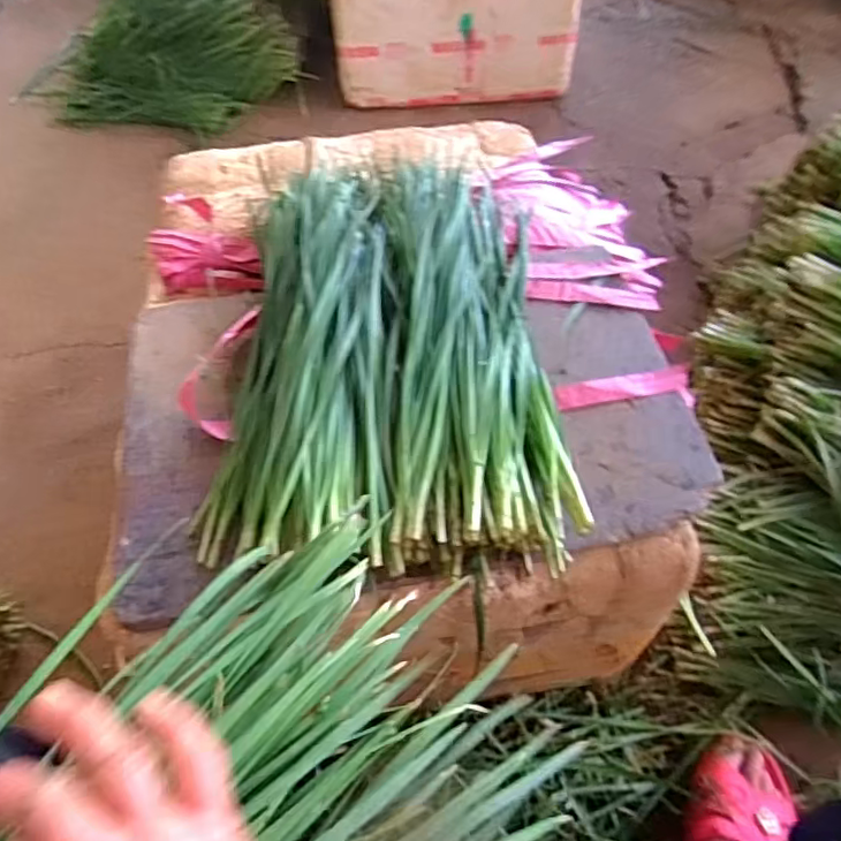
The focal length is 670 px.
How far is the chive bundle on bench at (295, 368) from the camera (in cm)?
53.4
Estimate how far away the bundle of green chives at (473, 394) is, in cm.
53.8
